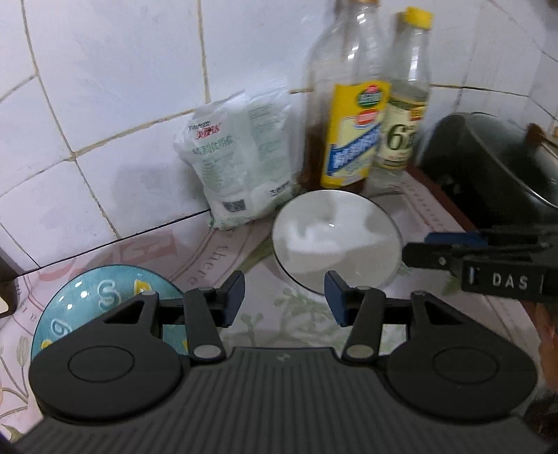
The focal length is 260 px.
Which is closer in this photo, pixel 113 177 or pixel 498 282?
pixel 498 282

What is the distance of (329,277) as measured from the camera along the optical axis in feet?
0.421

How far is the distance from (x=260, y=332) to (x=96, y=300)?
16.7 centimetres

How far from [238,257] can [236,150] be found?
112 millimetres

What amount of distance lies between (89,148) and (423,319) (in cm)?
28.3

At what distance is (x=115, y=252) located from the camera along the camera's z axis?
272mm

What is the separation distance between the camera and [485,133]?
295 mm

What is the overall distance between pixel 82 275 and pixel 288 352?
242 mm

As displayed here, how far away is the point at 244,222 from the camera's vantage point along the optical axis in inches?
11.49

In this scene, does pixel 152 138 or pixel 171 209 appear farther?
pixel 171 209

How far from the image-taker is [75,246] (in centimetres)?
26.1

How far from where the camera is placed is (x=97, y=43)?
0.135 m

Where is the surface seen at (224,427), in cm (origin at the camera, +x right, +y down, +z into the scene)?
(-1.1, 4.0, 3.7)

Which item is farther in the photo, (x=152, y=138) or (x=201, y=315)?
(x=152, y=138)

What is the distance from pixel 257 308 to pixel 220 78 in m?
0.221

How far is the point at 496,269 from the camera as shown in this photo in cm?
9.3

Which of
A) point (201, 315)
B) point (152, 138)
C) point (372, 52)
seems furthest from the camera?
point (152, 138)

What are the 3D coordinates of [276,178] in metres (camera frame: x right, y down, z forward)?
(-0.006, -0.041, 0.276)

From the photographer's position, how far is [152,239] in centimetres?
28.8

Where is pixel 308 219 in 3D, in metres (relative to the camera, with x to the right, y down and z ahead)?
(0.026, 0.001, 0.258)

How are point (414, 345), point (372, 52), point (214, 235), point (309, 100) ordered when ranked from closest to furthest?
point (414, 345) < point (372, 52) < point (309, 100) < point (214, 235)

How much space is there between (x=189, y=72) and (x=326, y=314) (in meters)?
0.258

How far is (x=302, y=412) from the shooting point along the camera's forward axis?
42 millimetres
